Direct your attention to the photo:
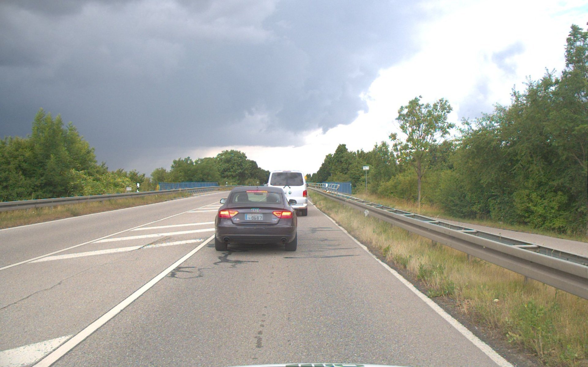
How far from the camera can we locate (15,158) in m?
26.4

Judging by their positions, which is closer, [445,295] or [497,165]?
[445,295]

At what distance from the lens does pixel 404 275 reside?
8.22 meters

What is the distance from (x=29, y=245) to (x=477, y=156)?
1628cm

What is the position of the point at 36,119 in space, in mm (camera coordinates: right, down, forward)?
(-14712, -3289, 27695)

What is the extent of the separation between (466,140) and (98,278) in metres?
14.4

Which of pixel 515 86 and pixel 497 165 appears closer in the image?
pixel 515 86

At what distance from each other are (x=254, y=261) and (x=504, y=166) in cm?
1319

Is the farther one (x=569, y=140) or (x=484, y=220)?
(x=484, y=220)

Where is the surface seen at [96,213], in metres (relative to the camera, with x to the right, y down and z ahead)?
(-9.44, 1.47, 23.11)

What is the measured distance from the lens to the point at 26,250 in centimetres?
1093

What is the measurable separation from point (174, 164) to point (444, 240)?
69701 mm

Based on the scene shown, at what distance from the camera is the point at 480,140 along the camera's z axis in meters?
18.4

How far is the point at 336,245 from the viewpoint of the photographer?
11921mm

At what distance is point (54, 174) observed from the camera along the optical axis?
1073 inches

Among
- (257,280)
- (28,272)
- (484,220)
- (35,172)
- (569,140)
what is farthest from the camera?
(35,172)

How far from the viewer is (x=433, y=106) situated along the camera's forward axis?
28.7 meters

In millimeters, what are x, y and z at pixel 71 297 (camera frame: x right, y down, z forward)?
(-2967, 1451, 6452)

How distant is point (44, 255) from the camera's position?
10215 mm

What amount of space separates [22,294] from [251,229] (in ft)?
14.5

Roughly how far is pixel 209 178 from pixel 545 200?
2501 inches

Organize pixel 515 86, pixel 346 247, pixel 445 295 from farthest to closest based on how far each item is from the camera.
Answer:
pixel 515 86 → pixel 346 247 → pixel 445 295

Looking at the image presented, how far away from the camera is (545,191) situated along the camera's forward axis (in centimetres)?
1682
